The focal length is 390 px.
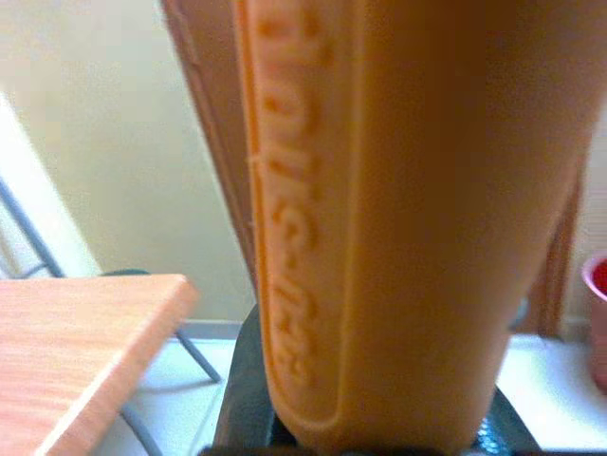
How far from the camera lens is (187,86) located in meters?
0.856

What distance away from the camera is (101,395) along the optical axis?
197mm

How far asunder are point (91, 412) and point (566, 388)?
1.025 metres

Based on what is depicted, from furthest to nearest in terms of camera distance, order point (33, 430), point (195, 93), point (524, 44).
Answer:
point (195, 93) > point (33, 430) > point (524, 44)

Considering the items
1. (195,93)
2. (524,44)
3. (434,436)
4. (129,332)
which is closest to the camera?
(524,44)

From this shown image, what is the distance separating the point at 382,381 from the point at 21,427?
218 millimetres

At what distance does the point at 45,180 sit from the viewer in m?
1.051

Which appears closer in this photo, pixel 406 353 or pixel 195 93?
pixel 406 353

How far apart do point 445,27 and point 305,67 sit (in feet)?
0.051

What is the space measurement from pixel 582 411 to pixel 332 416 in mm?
1039

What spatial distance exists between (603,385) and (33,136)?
148.8 cm

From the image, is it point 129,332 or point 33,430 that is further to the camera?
point 129,332

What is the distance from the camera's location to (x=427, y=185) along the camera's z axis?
1.74 inches

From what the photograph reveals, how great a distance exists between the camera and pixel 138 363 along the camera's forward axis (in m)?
0.216

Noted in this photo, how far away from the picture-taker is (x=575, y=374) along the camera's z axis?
2.935 feet

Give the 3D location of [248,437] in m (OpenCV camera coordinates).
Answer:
(-0.010, 0.036, 0.065)

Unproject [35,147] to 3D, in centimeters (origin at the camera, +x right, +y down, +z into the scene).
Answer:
(-72.3, -21.3, 100.2)

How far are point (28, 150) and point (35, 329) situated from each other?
97.0cm

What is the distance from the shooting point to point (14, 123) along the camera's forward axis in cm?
97.4

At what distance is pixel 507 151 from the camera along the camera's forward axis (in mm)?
42

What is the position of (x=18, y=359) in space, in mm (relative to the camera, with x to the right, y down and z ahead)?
(-182, 83, 237)

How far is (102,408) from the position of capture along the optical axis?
19.1cm

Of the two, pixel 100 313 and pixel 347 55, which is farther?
pixel 100 313
